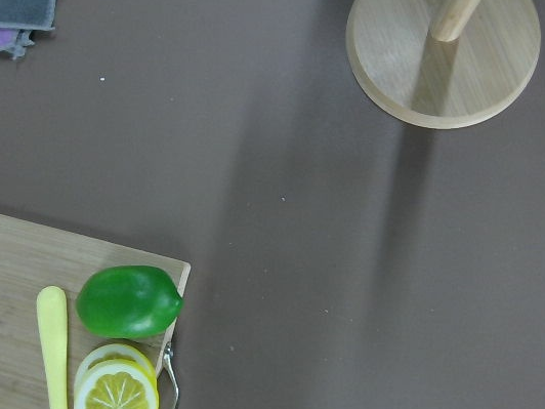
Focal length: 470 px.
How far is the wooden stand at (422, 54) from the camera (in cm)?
35.6
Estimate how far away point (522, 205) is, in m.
0.357
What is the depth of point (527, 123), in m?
0.366
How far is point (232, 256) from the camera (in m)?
0.363
